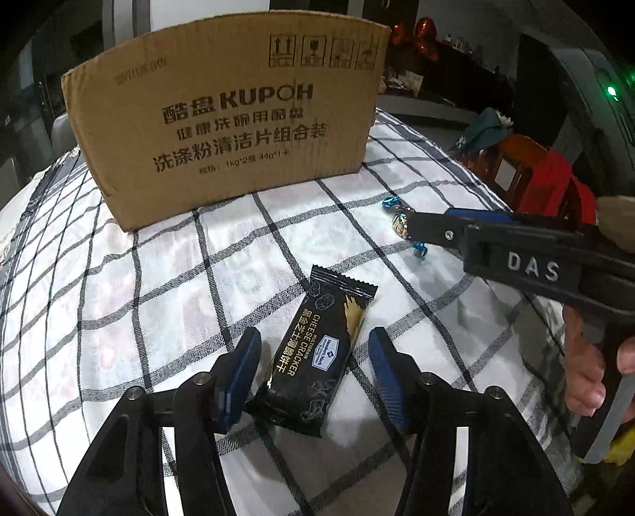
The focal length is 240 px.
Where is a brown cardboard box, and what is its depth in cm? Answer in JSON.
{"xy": [230, 119], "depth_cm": 13.5}
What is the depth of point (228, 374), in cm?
8.2
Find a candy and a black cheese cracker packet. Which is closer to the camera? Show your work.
Candy: at (397, 220), depth ≈ 18.8 cm
Black cheese cracker packet: at (322, 318), depth ≈ 13.1 cm
Compare the depths: 13.1 < 18.8
Closer: black cheese cracker packet
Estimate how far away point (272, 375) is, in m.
0.112
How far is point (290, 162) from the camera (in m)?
0.188
